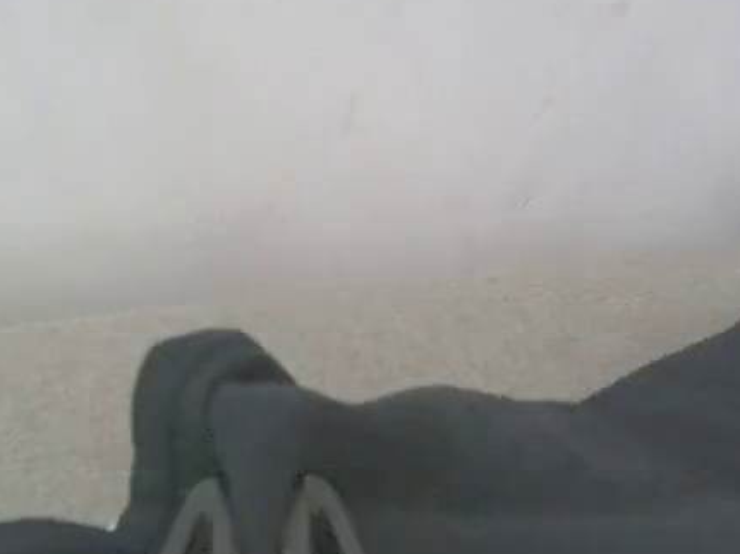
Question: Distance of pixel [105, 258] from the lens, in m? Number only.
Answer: 0.406

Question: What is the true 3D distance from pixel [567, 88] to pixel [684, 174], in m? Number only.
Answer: 0.109

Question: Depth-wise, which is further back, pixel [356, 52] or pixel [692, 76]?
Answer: pixel [692, 76]

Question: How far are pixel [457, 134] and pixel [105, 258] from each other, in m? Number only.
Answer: 0.179

